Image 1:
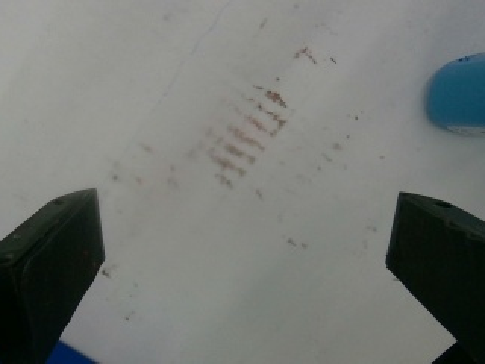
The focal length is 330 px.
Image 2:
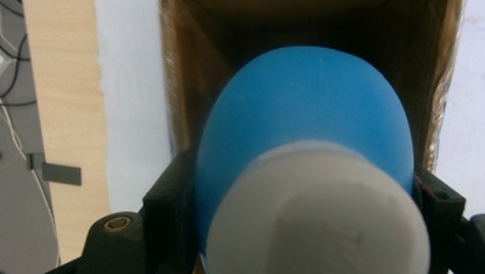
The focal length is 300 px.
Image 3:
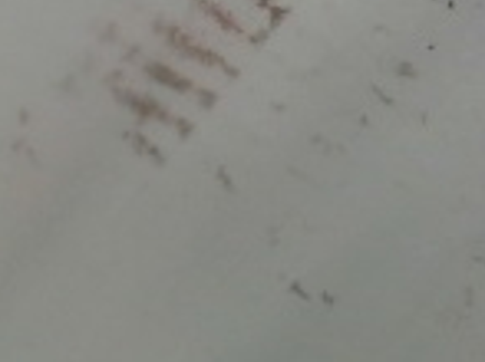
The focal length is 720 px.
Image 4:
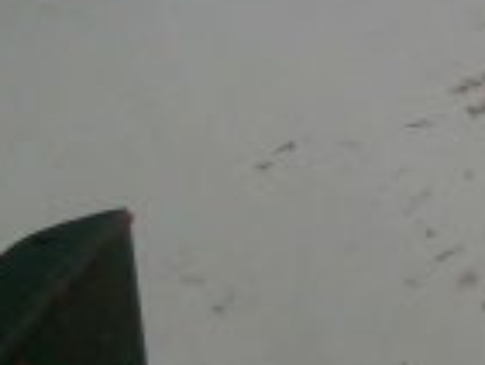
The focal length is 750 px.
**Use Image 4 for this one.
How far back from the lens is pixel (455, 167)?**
7.7 inches

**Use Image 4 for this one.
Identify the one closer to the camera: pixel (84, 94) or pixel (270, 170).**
Pixel (270, 170)

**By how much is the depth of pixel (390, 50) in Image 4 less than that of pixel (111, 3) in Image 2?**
2.1 inches

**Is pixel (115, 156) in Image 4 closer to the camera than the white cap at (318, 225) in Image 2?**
No

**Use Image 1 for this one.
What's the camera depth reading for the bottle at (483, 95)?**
7.5 inches

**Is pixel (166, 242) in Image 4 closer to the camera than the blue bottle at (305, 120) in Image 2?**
No

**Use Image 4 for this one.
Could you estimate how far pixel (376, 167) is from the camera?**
7.9 inches

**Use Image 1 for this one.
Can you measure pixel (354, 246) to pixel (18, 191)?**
10.2 inches

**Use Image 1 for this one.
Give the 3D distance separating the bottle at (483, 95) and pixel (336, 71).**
3.3 inches

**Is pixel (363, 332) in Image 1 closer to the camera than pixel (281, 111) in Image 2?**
No

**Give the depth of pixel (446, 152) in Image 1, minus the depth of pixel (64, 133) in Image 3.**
1.6 inches

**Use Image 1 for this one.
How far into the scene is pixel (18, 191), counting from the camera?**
8.9 inches

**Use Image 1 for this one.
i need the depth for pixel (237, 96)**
9.0 inches

